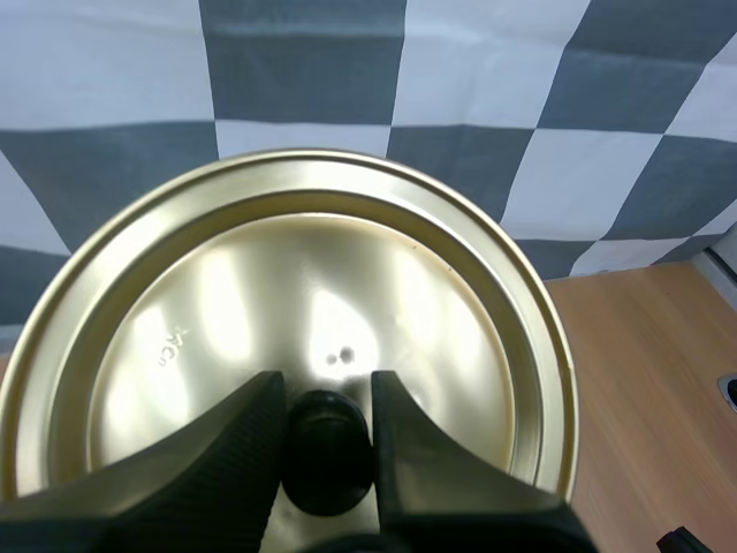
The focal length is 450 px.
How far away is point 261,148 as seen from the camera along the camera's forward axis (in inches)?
15.75

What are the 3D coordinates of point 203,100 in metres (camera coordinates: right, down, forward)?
(-0.140, -0.141, 0.358)

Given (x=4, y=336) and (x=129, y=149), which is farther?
(x=4, y=336)

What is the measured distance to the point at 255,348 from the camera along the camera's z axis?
148 mm

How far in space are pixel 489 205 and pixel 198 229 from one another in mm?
418

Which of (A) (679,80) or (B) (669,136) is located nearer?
(A) (679,80)

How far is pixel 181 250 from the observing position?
14.9 centimetres

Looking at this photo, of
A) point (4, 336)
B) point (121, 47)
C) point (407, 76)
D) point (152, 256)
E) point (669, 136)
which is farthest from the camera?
point (4, 336)

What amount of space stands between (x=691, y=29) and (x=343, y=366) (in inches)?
18.13

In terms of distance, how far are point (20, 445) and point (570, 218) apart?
1.841ft

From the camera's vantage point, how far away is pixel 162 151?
37.4cm

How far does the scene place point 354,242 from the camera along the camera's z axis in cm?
16.0

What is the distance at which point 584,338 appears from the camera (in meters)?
0.59

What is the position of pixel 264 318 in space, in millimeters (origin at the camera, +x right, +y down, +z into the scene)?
(-38, 14, 150)

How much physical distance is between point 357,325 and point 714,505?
1.786 ft

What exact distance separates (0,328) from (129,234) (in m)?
0.55

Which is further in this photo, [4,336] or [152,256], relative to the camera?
[4,336]

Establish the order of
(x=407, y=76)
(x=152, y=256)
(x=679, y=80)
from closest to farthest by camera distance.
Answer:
(x=152, y=256), (x=407, y=76), (x=679, y=80)

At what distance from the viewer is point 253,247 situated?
154 millimetres

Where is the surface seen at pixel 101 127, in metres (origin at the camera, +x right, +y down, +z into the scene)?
(-0.213, -0.115, 0.344)

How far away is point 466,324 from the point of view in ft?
0.53

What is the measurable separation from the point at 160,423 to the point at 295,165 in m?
0.10

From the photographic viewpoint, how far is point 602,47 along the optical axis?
40.4 cm
